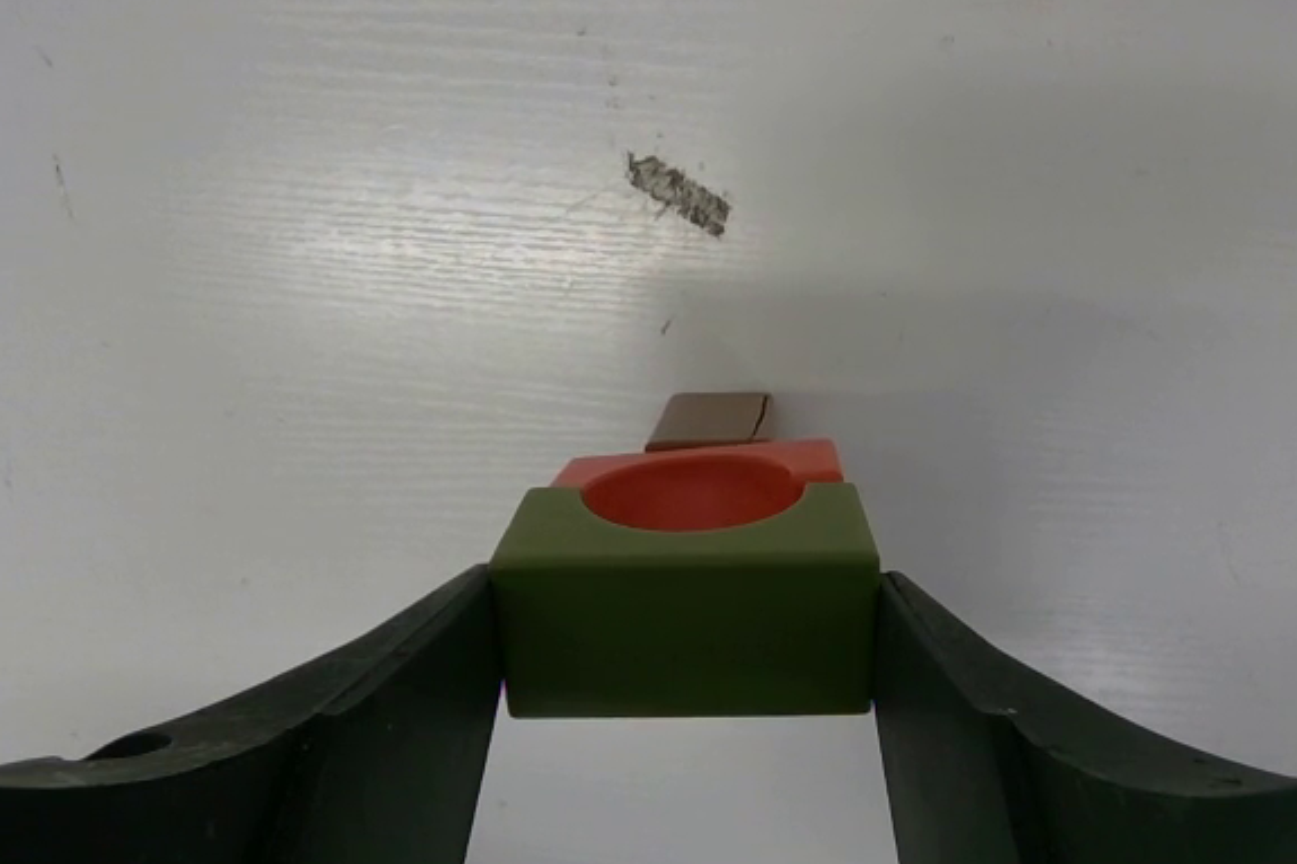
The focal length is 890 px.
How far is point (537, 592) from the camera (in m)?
0.135
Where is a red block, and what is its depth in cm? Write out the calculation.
Position in the image: (702, 481)
Endpoints: (584, 498), (842, 478)
Apparent size = √((842 − 584)² + (498 − 478)²) = 259 px
Real size ≈ 4.8 cm
Distance = focal length × real size / apparent size = 890 × 4.8 / 259 = 16.5 cm
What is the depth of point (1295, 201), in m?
0.233
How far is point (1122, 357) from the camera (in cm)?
24.6
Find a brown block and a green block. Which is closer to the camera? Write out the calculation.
Brown block: at (707, 416), depth ≈ 23.3 cm
Green block: at (659, 576), depth ≈ 13.3 cm
Depths: 13.3 < 23.3
Closer to the camera: green block
